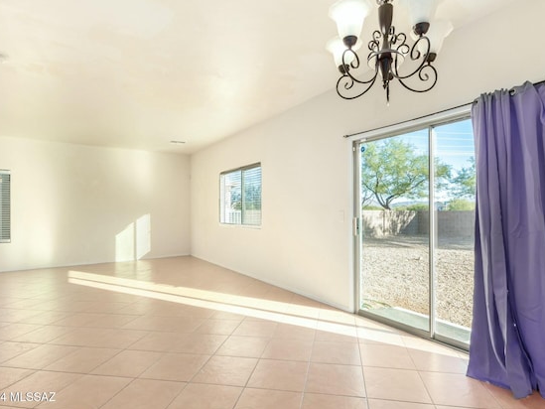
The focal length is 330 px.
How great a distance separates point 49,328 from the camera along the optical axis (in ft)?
10.9

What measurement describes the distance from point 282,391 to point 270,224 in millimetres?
3133

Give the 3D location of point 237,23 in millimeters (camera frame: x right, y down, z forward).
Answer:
(-262, -1390, 2515)

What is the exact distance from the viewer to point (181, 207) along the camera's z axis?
26.9 ft

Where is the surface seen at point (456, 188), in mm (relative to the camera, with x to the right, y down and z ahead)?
(1540, -138, 2658)

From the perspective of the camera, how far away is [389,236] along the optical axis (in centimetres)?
326

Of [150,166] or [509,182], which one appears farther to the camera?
[150,166]

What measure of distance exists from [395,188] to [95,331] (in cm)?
324

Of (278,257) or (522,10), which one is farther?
(278,257)

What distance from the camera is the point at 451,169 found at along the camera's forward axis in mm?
2694

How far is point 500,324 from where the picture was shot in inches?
82.4

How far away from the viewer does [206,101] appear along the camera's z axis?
4.28 meters

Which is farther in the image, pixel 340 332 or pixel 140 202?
pixel 140 202

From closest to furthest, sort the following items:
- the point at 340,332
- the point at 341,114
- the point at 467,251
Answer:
the point at 467,251 < the point at 340,332 < the point at 341,114

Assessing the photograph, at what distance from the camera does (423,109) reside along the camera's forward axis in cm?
283

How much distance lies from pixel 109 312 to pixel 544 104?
14.5 ft

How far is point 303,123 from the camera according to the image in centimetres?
434

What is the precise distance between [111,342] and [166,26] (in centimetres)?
269

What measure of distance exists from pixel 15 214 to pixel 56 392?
5.57 metres

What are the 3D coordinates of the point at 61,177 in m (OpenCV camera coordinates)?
(-4.25, -0.55, 6.80)

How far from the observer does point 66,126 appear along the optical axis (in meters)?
5.51

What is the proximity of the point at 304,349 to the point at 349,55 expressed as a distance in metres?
2.26

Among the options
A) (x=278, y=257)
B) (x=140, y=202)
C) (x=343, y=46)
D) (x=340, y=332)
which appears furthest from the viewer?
(x=140, y=202)
